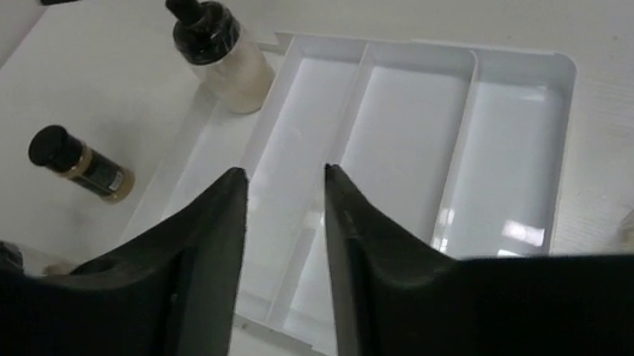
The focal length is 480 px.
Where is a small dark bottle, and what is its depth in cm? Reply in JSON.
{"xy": [55, 150], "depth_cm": 40.9}
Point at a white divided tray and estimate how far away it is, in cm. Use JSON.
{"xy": [447, 134], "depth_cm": 40.7}
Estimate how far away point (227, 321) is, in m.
0.104
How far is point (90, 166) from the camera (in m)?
0.444
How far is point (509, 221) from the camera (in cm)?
35.8
